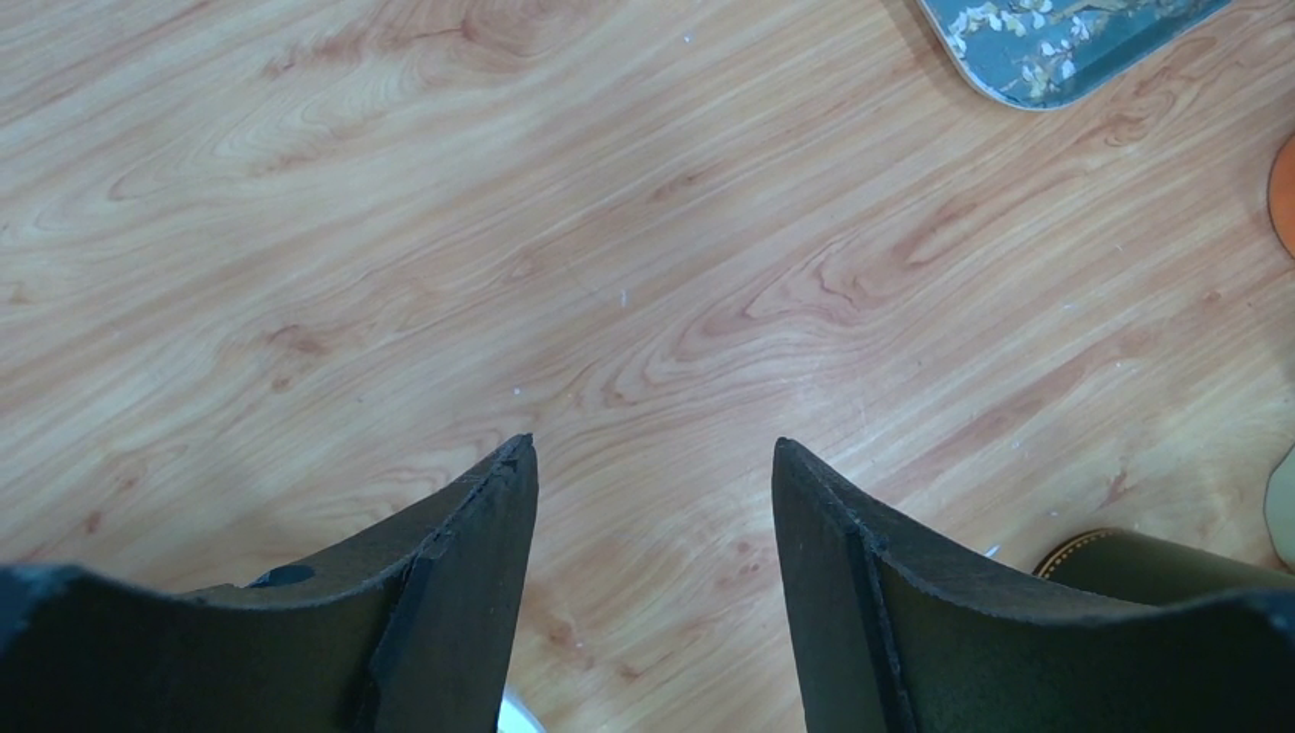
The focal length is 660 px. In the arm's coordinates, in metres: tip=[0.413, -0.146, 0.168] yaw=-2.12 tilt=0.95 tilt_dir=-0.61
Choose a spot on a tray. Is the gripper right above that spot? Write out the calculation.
Tray: at (1036, 49)
Spot straight below the gripper: (626, 427)
Gap right in the image ≈ 0.199 m
Gap up in the image ≈ 0.188 m
Image right, in the arm's axes = (cos(yaw), sin(yaw)) = (cos(-2.12), sin(-2.12)) = (-0.522, -0.853)
Image up, in the arm's axes = (-sin(yaw), cos(yaw)) = (0.853, -0.522)
Move = gap right × image right + gap up × image up = 0.199 × (-0.522, -0.853) + 0.188 × (0.853, -0.522) = (0.056, -0.268) m
Target = tip + move = (0.413, -0.146) + (0.056, -0.268) = (0.469, -0.414) m
Length of the move = √(0.056² + (-0.268)²) = 0.274 m
Lined up (within 0.02 m)? 0.274 ≥ 0.02, so no
